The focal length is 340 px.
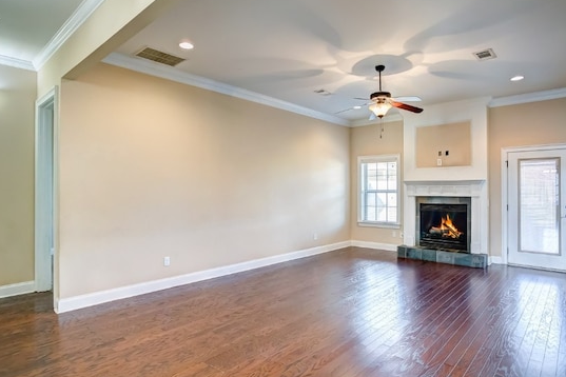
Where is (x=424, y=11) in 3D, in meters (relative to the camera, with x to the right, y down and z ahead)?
(1.35, -1.70, 3.18)

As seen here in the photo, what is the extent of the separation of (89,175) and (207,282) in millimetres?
2187

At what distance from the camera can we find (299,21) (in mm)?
3435

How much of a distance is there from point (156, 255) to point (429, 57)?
4506 mm

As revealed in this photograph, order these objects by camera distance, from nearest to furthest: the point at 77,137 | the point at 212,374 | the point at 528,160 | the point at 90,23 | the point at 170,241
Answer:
the point at 212,374 → the point at 90,23 → the point at 77,137 → the point at 170,241 → the point at 528,160

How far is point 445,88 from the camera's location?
560 centimetres

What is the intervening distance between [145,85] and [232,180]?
1914 millimetres

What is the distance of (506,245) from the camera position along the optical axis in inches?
241

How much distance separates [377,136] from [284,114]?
255 centimetres

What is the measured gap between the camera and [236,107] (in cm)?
580

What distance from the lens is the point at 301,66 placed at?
15.2 ft

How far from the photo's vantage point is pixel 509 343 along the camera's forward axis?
293 centimetres

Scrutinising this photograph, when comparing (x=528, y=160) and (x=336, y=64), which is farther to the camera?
(x=528, y=160)

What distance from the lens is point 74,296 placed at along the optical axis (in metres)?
4.03

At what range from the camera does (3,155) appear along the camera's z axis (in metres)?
4.53

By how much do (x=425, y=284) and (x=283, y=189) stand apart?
306cm

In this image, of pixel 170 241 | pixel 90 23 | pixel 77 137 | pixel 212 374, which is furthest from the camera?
pixel 170 241

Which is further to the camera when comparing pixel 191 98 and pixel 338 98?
pixel 338 98

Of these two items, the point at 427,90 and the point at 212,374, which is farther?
the point at 427,90

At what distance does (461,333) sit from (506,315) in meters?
0.88

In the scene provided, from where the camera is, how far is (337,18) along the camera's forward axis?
335 centimetres

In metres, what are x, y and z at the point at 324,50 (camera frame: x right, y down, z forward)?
(0.50, -1.68, 4.07)

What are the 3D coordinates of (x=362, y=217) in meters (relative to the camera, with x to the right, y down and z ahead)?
(1.95, 0.71, 8.16)
